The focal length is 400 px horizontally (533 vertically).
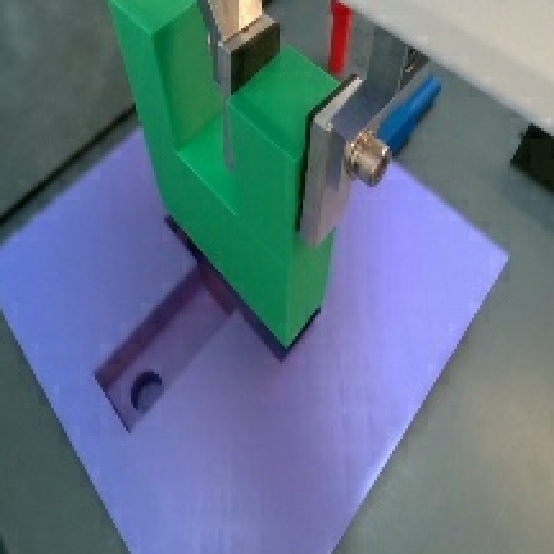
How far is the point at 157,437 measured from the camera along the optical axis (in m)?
0.20

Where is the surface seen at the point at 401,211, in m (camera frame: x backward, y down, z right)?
(-0.256, -0.031, 0.078)

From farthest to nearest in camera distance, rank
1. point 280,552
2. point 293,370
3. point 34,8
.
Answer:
1. point 34,8
2. point 293,370
3. point 280,552

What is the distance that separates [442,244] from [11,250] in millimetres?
265

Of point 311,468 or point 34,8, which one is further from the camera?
point 34,8

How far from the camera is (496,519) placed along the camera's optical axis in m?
0.24

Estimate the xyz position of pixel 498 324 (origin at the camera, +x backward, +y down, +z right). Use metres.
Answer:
(-0.286, 0.025, 0.154)

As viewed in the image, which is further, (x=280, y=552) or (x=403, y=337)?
(x=403, y=337)

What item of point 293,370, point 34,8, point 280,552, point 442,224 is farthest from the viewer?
point 34,8

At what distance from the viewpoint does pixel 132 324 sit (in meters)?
0.22

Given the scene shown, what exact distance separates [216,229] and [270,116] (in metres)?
0.07

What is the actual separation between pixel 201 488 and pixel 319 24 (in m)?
0.37

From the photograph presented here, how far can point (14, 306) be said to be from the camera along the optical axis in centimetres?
22.5

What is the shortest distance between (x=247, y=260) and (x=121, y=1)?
9.2 centimetres

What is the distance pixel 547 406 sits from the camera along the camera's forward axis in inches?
10.37

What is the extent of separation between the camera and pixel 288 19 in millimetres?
426

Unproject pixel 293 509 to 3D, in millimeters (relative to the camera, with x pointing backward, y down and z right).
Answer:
(-188, 81, 8)

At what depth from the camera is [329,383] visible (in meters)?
0.21

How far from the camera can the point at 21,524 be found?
230 mm

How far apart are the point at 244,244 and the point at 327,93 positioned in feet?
0.20

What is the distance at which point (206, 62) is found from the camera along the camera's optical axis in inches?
6.61

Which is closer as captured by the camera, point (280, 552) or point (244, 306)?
point (280, 552)

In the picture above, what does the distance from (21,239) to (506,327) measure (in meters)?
0.33
